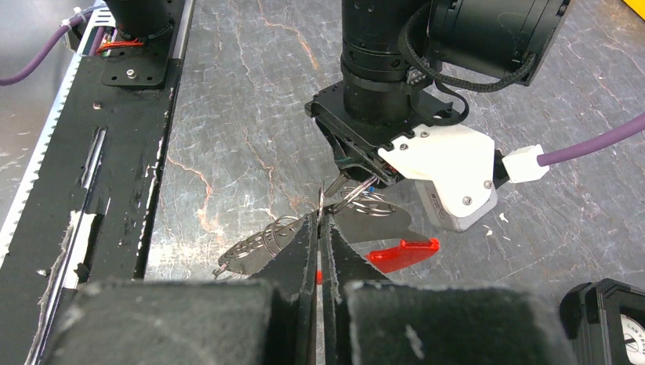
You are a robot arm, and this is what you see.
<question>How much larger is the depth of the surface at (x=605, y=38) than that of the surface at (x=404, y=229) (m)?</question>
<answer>0.299 m</answer>
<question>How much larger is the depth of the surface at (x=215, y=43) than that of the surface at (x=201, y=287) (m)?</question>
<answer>0.405 m</answer>
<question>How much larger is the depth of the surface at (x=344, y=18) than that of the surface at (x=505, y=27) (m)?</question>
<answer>0.047 m</answer>
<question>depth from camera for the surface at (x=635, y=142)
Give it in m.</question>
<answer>0.403 m</answer>
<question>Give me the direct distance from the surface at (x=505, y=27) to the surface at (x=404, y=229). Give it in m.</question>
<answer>0.110 m</answer>
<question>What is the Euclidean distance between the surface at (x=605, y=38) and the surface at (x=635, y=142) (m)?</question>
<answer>0.185 m</answer>
